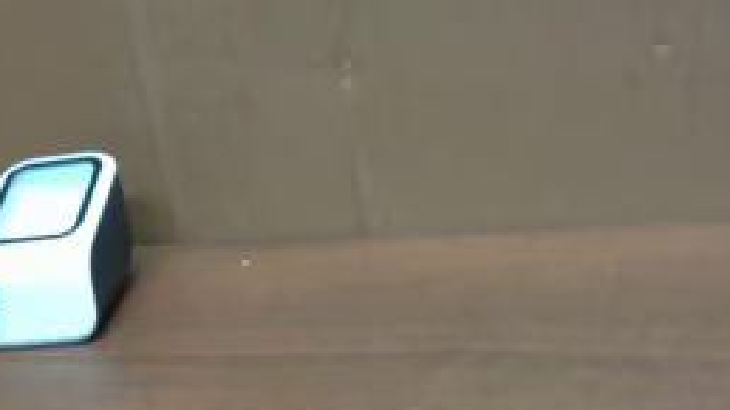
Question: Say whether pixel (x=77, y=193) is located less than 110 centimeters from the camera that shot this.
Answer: yes

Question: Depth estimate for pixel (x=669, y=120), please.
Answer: 58.1 centimeters

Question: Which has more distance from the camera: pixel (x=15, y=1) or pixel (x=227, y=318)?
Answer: pixel (x=15, y=1)

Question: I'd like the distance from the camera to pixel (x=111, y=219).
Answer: 59.0 centimeters

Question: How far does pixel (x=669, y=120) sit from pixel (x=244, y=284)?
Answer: 28.0 centimeters

